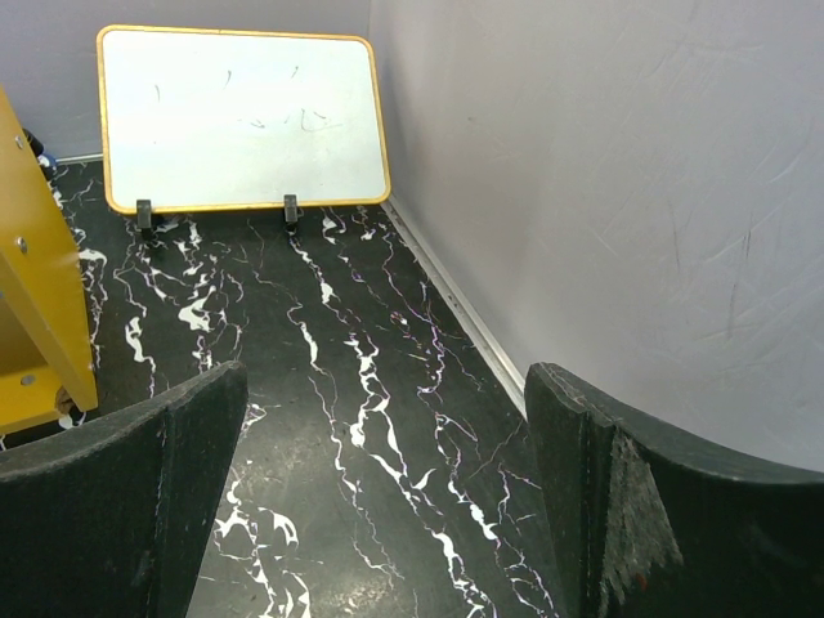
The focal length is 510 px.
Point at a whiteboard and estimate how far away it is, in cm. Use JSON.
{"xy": [222, 119], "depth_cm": 55.0}
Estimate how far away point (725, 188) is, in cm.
27.0
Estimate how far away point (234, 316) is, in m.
0.475
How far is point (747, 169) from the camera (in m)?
0.256
